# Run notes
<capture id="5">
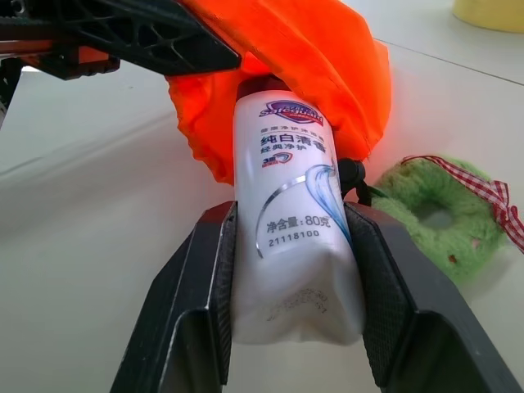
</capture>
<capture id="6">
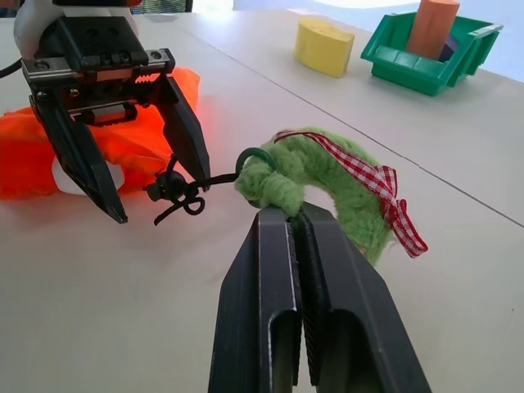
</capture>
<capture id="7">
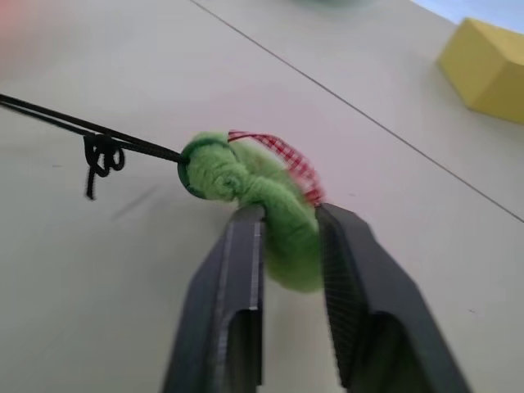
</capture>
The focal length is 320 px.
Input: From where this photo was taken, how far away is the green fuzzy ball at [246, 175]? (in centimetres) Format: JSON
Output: {"estimate_cm": 11}
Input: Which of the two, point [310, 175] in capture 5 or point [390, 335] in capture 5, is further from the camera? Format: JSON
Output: {"estimate": "point [310, 175] in capture 5"}
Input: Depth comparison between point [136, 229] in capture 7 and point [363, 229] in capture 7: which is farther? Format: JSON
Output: {"estimate": "point [136, 229] in capture 7"}
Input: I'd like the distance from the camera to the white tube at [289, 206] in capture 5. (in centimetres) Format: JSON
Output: {"estimate_cm": 8}
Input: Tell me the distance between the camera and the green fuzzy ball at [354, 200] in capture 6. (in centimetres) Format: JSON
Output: {"estimate_cm": 12}
